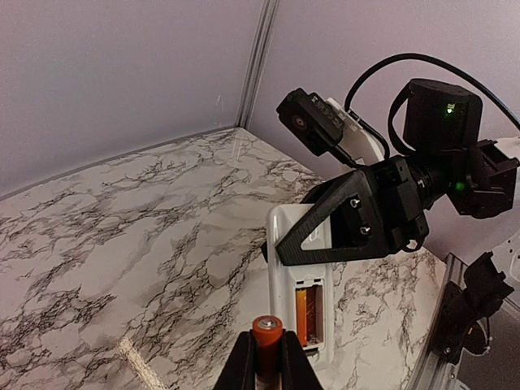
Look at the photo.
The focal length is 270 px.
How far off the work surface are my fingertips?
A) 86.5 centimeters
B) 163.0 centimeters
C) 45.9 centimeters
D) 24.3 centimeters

D

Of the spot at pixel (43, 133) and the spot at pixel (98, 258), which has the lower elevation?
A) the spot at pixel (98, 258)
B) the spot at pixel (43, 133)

A

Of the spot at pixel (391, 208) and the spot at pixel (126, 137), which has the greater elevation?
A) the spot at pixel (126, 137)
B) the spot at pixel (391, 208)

B

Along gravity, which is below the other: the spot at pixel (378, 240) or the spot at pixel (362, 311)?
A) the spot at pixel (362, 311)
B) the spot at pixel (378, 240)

A

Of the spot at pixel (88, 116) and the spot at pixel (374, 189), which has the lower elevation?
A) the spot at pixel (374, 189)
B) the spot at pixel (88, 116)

B

